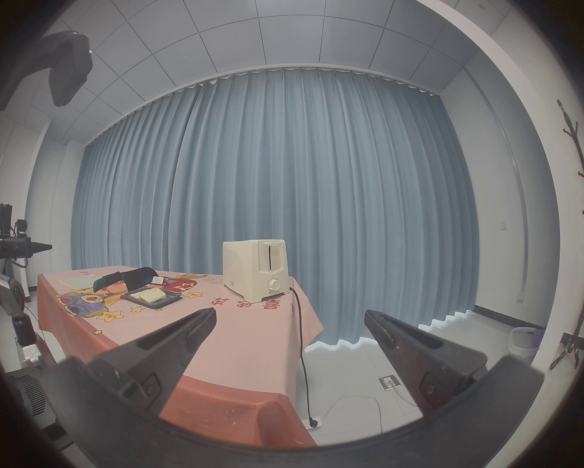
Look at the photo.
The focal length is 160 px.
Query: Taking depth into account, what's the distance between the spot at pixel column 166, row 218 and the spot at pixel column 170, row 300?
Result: 4.2 ft or so.
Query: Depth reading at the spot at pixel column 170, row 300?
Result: 1.1 ft.
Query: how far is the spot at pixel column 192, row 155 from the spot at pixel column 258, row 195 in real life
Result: approx 2.8 ft
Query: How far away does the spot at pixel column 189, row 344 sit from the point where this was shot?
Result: Looks like 0.2 ft.
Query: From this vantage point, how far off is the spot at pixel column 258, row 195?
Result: The spot at pixel column 258, row 195 sits about 4.0 ft away.
